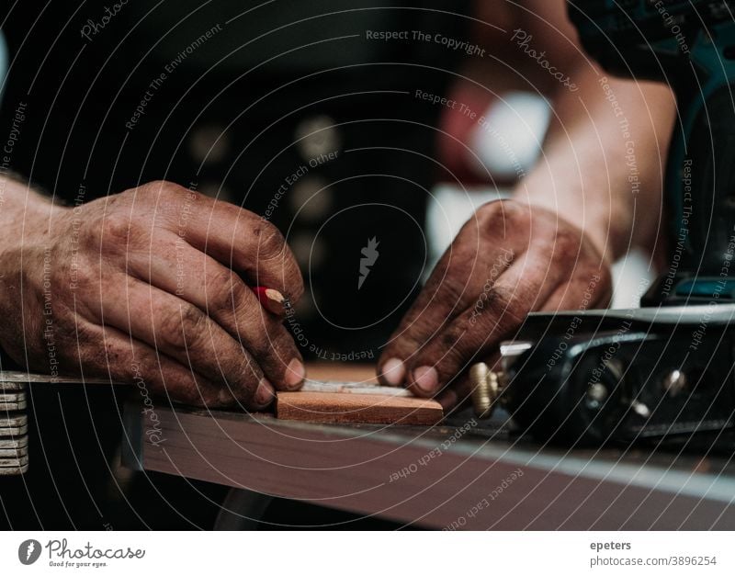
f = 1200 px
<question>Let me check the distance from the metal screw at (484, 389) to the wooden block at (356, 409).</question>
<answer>5.8 cm</answer>
